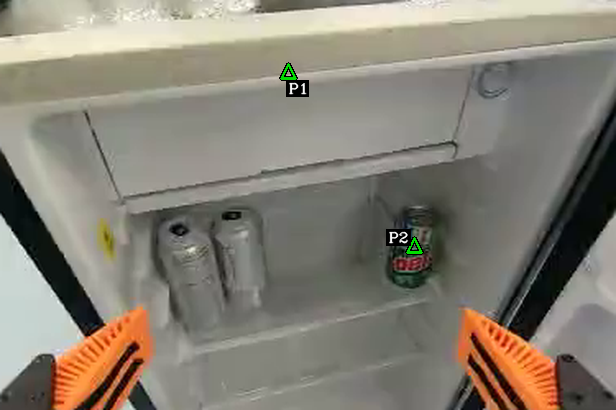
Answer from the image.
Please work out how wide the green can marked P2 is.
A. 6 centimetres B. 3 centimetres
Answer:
A.
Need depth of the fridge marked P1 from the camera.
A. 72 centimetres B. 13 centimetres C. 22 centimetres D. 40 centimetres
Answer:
C.
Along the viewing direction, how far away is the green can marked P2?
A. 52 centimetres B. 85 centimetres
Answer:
A.
